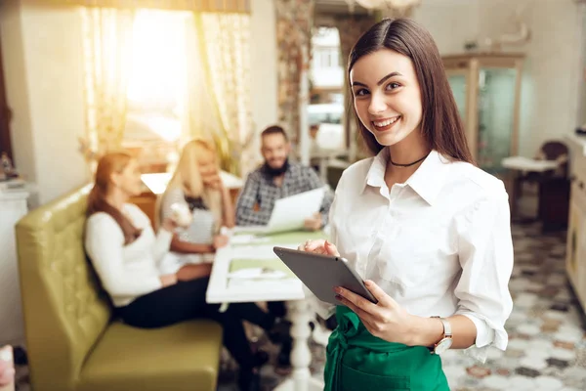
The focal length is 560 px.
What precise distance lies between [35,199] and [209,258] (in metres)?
1.69

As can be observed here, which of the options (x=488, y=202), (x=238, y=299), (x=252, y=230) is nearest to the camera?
(x=488, y=202)

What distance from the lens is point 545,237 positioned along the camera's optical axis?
5.64 m

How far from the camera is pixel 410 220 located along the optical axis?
3.56 feet

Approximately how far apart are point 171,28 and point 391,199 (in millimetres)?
3912

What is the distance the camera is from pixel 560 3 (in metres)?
6.07

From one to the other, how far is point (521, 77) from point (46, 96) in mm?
5083

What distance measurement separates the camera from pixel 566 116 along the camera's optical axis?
615 cm

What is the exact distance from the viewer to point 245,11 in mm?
4395

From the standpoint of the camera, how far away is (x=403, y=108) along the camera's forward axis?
106cm

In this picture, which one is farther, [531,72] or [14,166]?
[531,72]

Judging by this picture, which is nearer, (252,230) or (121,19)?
(252,230)

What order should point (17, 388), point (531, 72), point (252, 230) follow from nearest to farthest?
point (17, 388) < point (252, 230) < point (531, 72)

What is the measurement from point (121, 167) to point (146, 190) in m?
1.76

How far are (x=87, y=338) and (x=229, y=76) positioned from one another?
2.72 m

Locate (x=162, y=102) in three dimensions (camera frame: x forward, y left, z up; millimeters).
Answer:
(4773, 1121, 802)

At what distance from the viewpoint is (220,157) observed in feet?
15.3

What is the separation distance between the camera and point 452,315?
3.61 feet

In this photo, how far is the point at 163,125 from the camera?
474 cm

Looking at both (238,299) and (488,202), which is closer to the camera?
(488,202)

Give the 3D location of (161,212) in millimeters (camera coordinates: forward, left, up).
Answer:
(3115, 737, -96)

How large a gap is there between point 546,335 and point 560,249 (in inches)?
80.2

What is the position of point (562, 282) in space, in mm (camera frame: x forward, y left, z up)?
(4383, -2124, -682)
